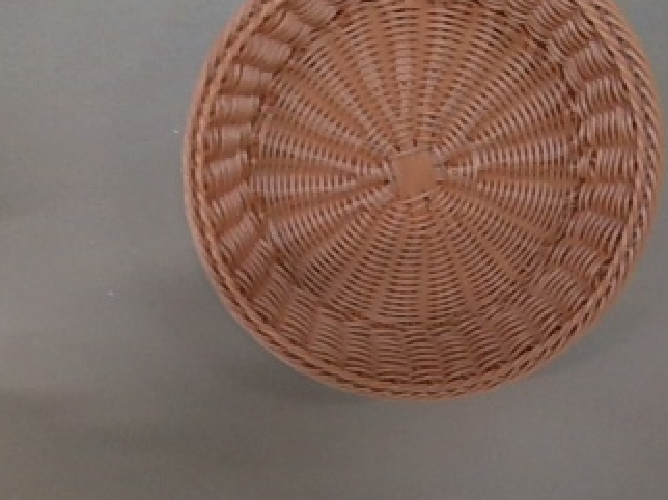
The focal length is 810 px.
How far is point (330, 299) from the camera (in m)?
0.563
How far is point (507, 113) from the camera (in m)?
0.521
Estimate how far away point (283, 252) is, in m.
0.553
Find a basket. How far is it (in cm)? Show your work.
Position in the image: (424, 135)
Edge pixels: (185, 156), (660, 156)
Size in pixels = 660 - 185 = 475 px
True size ≈ 28.7 cm
Distance from the camera = focal length · true size / size in pixels = 810 · 28.7 / 475 = 48.9 cm
